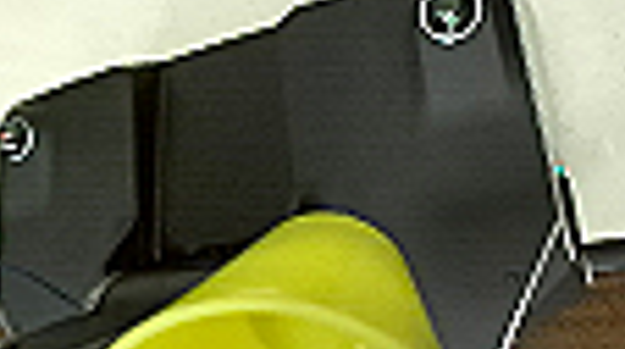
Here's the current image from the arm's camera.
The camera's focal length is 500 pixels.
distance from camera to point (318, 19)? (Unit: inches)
19.1 inches
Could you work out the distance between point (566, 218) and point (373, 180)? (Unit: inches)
6.4 inches
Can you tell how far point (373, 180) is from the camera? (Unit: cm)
44.4 centimeters
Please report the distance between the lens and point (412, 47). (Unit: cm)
44.2 centimeters
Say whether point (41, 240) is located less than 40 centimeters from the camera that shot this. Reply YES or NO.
NO
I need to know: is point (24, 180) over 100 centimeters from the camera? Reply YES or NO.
NO
